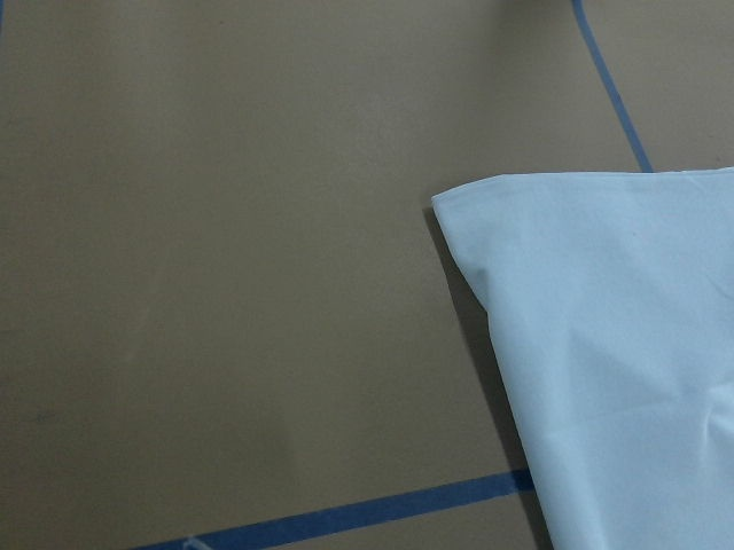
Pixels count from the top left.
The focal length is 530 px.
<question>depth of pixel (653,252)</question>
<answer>Roughly 33.5cm.</answer>
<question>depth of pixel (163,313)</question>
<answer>Roughly 24.3cm.</answer>
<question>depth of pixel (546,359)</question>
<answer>Roughly 28.1cm.</answer>
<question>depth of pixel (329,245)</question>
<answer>Roughly 27.9cm.</answer>
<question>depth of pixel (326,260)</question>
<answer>Roughly 27.5cm.</answer>
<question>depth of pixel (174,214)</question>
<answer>Roughly 26.4cm.</answer>
